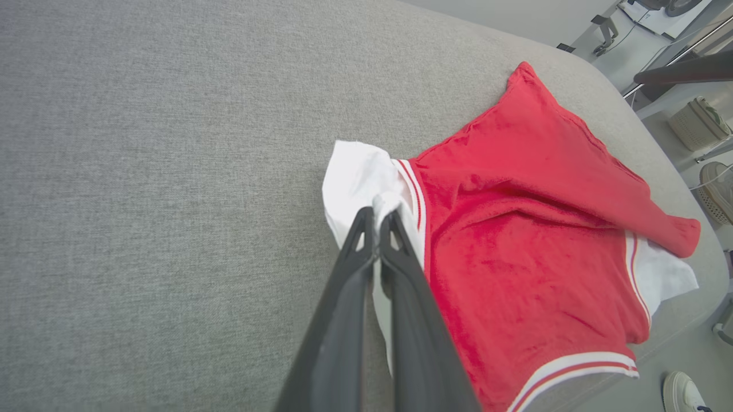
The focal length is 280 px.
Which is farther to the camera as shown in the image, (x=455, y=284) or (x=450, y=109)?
(x=450, y=109)

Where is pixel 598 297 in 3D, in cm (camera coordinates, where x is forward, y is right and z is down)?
(23.2, 20.1, 8.7)

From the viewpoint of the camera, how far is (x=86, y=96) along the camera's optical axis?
16.4 centimetres

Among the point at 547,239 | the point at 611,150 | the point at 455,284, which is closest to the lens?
the point at 455,284

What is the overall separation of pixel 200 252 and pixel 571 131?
0.40 metres

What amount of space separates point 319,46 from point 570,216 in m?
0.28

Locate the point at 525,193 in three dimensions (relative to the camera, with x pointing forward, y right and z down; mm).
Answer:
(242, 141, -2)

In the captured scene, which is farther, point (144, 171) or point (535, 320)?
point (535, 320)

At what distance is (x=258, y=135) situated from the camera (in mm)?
191

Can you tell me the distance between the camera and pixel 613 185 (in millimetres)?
308

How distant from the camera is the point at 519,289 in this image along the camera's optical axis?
0.703 ft

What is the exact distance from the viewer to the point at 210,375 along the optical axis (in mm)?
134

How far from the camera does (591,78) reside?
0.49m

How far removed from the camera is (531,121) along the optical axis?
30.1 centimetres

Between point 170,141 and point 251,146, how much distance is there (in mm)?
47

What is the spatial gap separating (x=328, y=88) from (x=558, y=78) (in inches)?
15.35

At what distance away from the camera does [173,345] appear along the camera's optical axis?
0.436ft
